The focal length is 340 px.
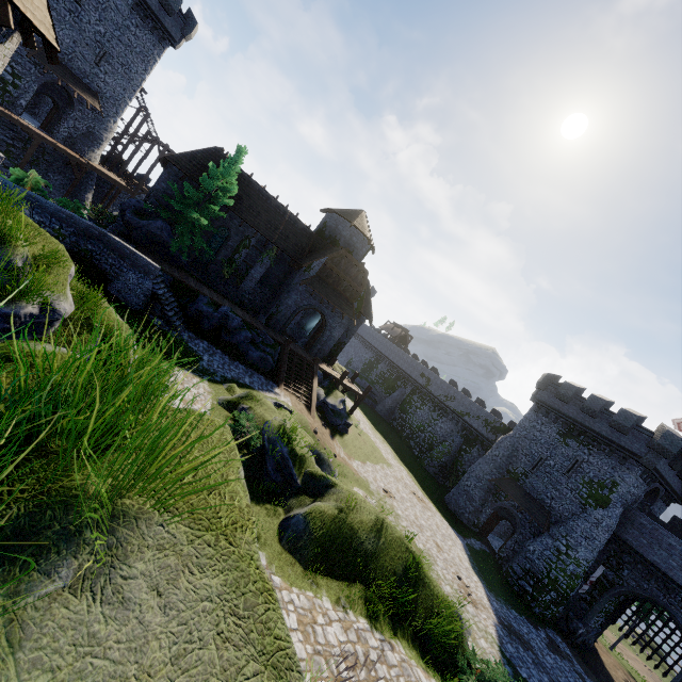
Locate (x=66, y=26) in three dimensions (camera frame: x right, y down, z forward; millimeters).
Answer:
(-21840, -25063, 27141)

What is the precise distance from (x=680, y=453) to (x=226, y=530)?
3705 centimetres

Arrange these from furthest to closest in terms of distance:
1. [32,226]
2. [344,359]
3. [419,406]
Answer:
[344,359] → [419,406] → [32,226]

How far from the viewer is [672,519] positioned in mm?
28547

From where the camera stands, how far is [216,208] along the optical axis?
2455 centimetres

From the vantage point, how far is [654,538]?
2575cm

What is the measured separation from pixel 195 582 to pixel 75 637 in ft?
1.68

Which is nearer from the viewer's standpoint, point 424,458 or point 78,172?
point 78,172

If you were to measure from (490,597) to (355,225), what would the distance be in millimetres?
30040

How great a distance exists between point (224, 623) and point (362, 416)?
43.1 meters

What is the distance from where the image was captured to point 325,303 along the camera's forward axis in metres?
29.6

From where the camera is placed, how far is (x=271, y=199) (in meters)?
29.3

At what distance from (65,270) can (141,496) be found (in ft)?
27.4

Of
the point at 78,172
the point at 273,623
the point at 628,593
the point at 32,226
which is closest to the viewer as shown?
the point at 273,623

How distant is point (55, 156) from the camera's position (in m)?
31.4

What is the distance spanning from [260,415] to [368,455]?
58.6 ft

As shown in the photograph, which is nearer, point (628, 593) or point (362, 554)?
point (362, 554)

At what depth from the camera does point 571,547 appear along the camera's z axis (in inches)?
1045

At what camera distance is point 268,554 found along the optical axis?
8.58 meters

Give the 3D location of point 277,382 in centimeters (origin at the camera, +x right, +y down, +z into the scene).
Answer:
(-446, 289, 2398)

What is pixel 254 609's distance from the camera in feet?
5.76

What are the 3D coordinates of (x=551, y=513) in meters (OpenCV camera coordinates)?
(17.77, 14.53, 28.80)

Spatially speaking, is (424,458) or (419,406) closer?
(424,458)
